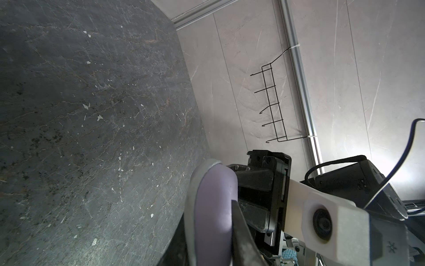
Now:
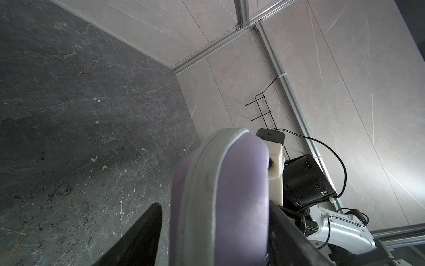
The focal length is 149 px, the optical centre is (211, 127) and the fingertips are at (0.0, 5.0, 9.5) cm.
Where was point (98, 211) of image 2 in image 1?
[94, 164]
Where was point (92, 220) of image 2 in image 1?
[88, 174]
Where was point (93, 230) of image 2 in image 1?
[90, 184]
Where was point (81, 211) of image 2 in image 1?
[74, 163]
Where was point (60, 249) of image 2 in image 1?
[52, 201]
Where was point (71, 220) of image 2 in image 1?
[63, 172]
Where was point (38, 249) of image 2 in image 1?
[25, 199]
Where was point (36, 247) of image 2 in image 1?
[21, 197]
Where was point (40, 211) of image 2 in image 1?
[23, 157]
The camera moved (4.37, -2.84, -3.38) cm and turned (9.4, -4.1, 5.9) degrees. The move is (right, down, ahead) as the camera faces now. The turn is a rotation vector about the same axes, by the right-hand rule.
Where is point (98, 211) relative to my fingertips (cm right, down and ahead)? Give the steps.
In image 1: (94, 164)
Lens distortion: small, but non-square pixels can throw off triangulation
Estimated depth: about 25.7 cm
Right of the camera: about -19.6 cm
Down from the camera: about 13.6 cm
From the fingertips = (right, down, depth) - fingertips = (-19.6, 13.6, 25.7) - (0.0, 5.0, 9.5) = (-19.6, 8.6, 16.2) cm
Between the fingers? no
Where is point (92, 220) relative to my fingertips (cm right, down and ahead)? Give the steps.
In image 1: (88, 174)
Lens distortion: small
Corrected for the turn = (88, 174) rotated by (-9.4, 4.1, -5.9) degrees = (104, 212)
Parallax in x = 104 - 92 = 12 px
Pixels from centre = 104 - 211 = -107 px
Depth = (focal length * move right - pixels from centre * move ahead) / parallax = (149 * 4.37 - (-107) * (-3.38)) / 12 = (651.13 - 361.66) / 12 = 289.47 / 12 = 24.1 cm
Right of the camera: about -19.4 cm
Down from the camera: about 14.2 cm
From the fingertips = (right, down, depth) - fingertips = (-19.4, 14.2, 24.1) - (0.0, 5.0, 9.5) = (-19.4, 9.2, 14.6) cm
Between the fingers? no
